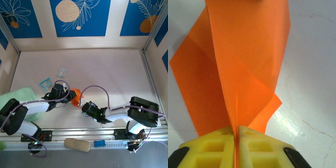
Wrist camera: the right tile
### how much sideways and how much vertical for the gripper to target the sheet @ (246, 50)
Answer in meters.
right 0.010 / up 0.037

